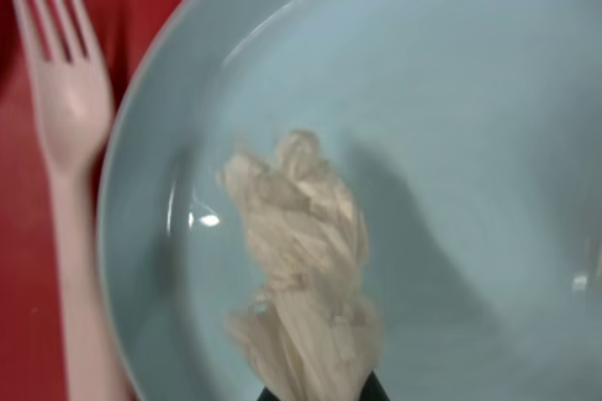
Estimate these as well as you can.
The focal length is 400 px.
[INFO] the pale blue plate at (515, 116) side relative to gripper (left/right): Right.
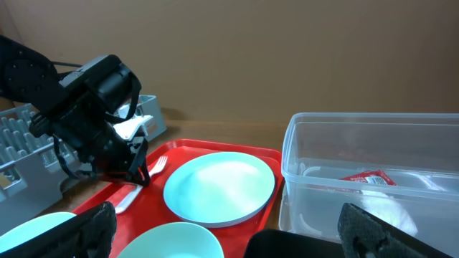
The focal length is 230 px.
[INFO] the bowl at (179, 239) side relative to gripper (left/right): Left.
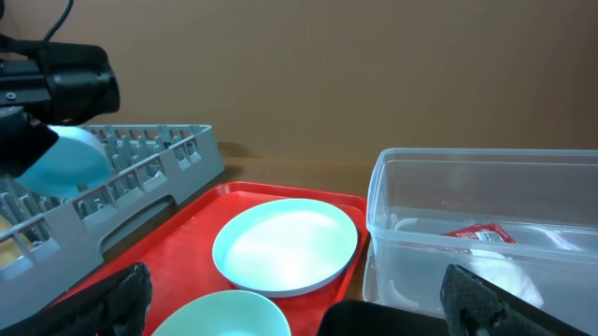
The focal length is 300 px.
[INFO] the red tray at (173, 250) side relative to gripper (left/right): Left.
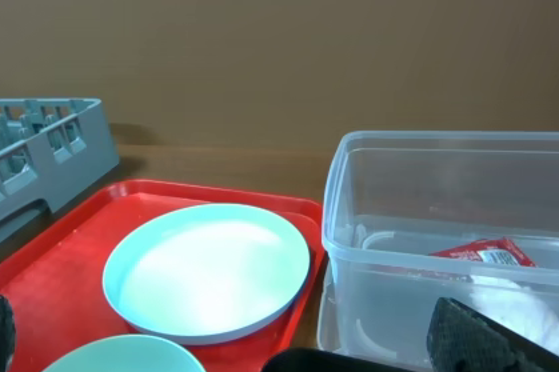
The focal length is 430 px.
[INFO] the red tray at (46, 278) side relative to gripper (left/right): Left.
